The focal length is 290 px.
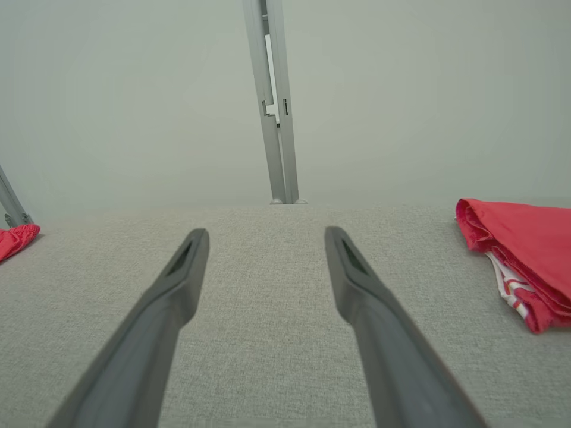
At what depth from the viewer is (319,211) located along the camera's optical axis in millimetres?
449

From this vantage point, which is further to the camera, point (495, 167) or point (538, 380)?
point (495, 167)

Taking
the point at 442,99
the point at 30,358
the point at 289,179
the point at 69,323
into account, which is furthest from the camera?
the point at 289,179

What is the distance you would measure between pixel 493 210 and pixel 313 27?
1.663 ft

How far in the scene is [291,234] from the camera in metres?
0.393

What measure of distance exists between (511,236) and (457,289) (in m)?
0.079

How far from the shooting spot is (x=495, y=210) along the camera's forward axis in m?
0.337

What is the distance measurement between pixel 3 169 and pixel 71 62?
1.824 ft

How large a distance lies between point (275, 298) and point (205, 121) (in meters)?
0.608

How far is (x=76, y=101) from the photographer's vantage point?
2.578 ft

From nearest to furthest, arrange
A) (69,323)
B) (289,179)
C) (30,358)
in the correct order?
(30,358) < (69,323) < (289,179)

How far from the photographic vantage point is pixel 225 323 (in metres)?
0.267

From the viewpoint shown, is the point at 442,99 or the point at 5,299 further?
the point at 442,99

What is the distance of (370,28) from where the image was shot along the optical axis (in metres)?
0.604

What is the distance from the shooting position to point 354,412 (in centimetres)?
19.7

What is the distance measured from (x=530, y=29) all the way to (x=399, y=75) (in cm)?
23.5

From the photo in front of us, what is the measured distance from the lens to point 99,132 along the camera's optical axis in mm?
822

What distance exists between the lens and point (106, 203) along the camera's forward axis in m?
0.944

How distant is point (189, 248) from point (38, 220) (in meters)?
1.326

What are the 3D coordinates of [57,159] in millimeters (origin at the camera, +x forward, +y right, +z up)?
(892, -754, 181)

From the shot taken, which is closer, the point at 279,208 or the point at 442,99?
the point at 279,208

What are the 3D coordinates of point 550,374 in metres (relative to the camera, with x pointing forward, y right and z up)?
(0.208, 0.180, -0.110)

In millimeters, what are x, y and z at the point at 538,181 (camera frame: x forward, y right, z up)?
(695, 564, 73)
